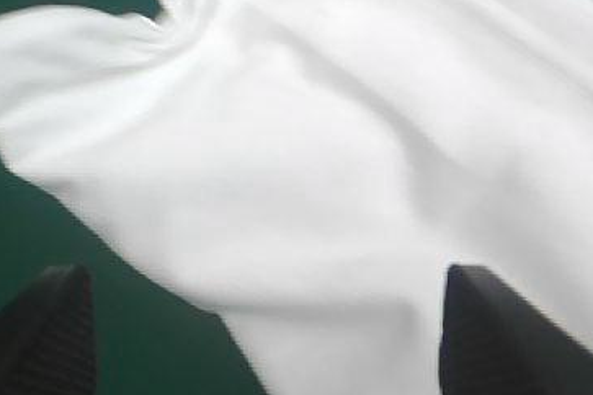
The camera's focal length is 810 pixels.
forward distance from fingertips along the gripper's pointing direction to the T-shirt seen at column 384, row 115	6 inches
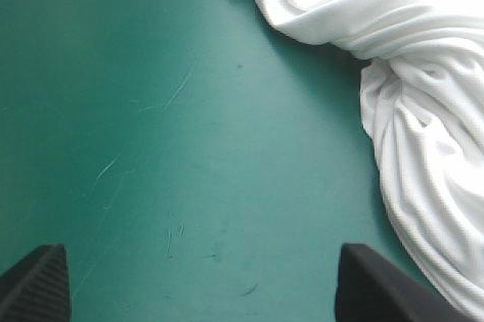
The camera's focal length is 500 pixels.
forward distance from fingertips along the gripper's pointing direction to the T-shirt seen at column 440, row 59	6 inches
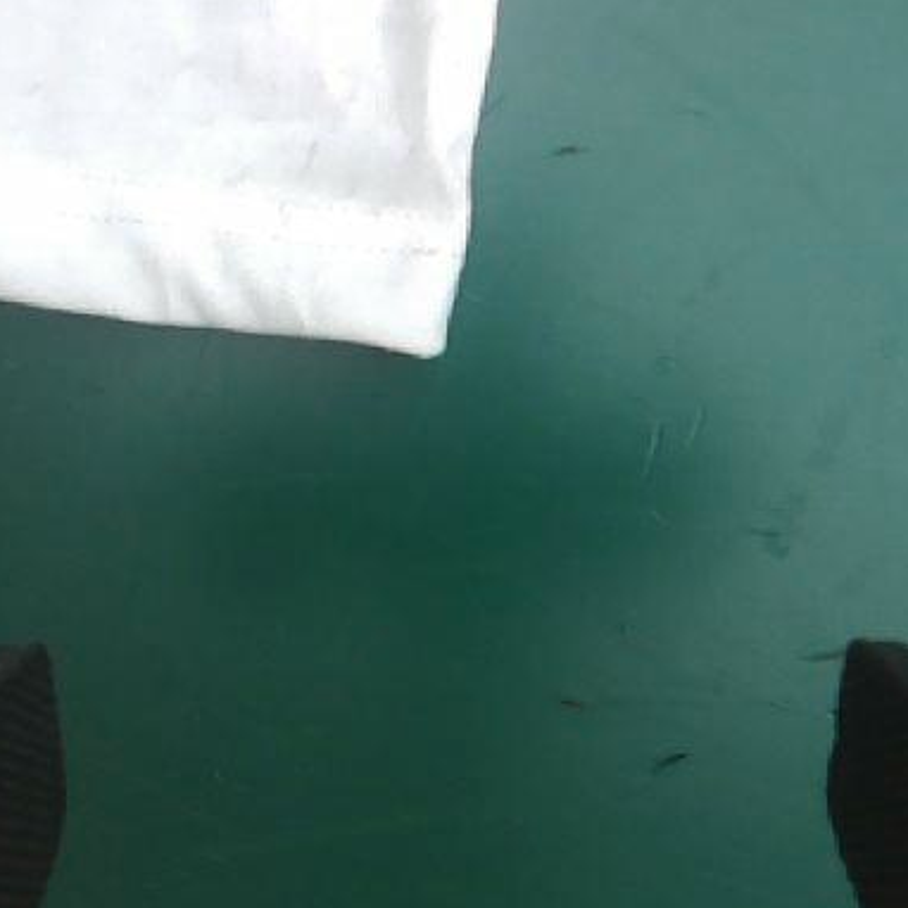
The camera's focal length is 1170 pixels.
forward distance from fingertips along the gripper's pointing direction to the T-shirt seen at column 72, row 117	3 inches
